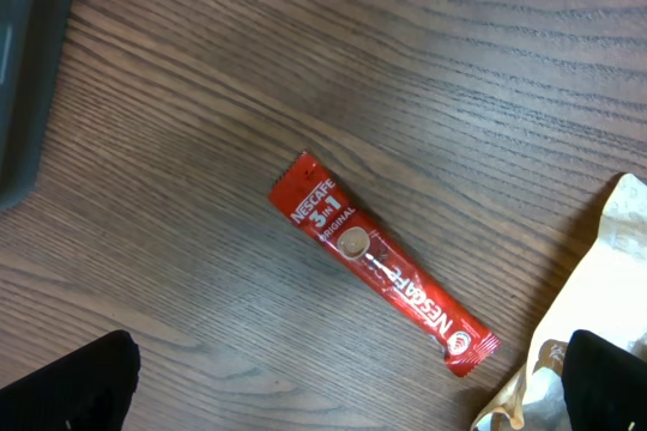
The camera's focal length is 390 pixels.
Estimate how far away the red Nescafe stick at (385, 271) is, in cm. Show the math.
Actual size ~ 15.6 cm
Endpoints: (285, 172), (478, 363)
Size in pixels = sqrt((478 - 285)**2 + (363 - 172)**2) = 272 px
Depth = focal length * actual size / size in pixels = 390 * 15.6 / 272 = 22.4 cm
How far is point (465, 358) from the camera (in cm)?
22.4
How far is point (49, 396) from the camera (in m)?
0.066
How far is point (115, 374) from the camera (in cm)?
8.3
